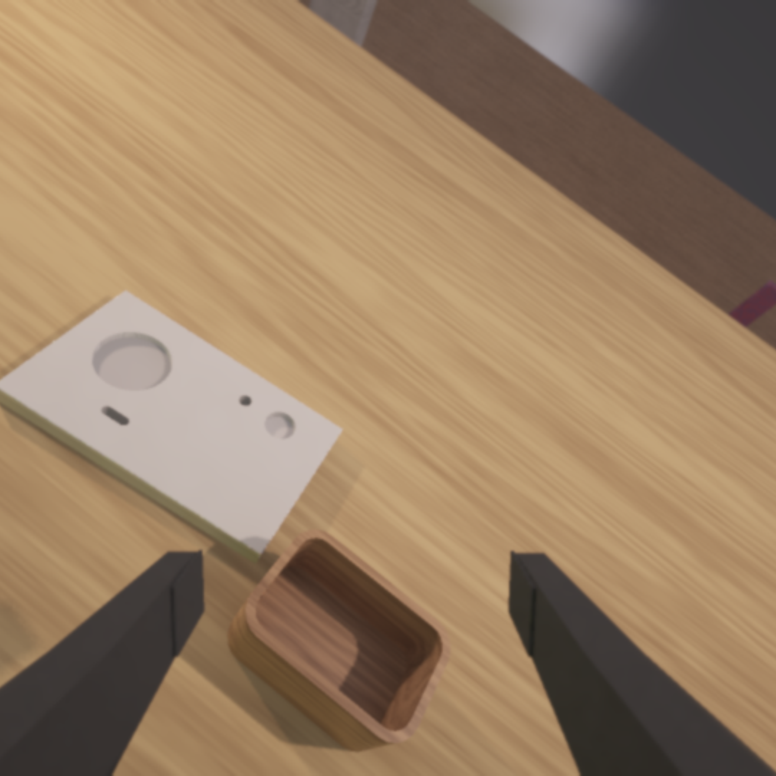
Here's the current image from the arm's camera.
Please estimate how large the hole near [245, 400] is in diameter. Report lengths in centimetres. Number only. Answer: 0.8
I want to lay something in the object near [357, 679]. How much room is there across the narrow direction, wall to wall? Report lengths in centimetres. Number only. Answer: 4.8
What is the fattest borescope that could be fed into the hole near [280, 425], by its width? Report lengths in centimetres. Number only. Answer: 1.9
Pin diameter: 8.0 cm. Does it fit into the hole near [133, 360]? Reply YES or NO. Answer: NO
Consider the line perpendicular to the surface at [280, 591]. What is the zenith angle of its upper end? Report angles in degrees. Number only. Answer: 0
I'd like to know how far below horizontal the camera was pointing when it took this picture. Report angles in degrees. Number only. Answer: 47
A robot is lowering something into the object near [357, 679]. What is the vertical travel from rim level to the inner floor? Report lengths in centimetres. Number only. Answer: 4.1
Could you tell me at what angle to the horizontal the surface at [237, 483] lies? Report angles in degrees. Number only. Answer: 0
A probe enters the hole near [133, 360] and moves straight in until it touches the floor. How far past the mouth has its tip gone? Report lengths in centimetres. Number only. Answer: 0.5
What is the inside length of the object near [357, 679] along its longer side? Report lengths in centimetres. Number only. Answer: 8.1
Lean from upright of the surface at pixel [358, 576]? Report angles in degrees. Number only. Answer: 1
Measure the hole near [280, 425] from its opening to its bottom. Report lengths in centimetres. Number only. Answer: 0.5
